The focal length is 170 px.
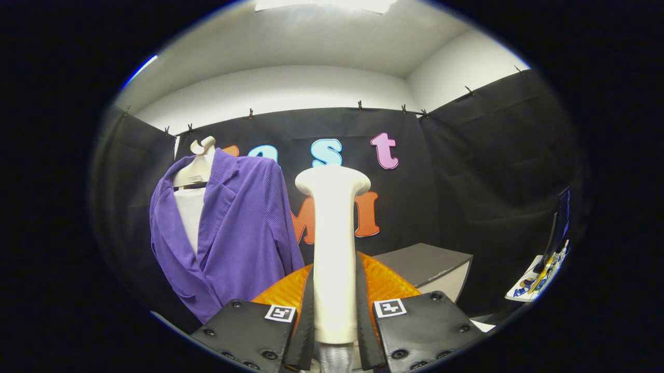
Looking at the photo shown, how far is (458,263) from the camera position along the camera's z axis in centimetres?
42.0

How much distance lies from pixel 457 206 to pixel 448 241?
32.2cm

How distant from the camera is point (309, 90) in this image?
4.851 ft

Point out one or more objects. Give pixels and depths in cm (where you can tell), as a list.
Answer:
- cream hanger (196, 166)
- purple jacket (233, 233): 30.3 cm
- garment steamer (334, 233): 12.7 cm
- grey box-like table (425, 267): 47.6 cm

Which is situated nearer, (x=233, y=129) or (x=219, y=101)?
(x=233, y=129)

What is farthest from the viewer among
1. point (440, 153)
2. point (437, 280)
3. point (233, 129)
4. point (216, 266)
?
point (440, 153)

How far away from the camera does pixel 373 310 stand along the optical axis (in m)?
0.062

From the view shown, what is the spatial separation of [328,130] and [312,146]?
0.184m

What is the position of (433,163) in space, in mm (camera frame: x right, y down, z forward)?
(797, -280, 1206)

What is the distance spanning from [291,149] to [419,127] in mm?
1065

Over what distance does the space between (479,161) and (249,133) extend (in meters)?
1.613

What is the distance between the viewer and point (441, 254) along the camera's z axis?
0.548 m

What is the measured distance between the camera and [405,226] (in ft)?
3.536

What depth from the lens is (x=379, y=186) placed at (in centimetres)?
108.5

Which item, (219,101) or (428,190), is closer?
(428,190)

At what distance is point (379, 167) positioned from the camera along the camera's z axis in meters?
1.103

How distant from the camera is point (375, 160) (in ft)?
3.627

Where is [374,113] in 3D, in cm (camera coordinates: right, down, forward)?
(30.9, -72.9, 118.3)
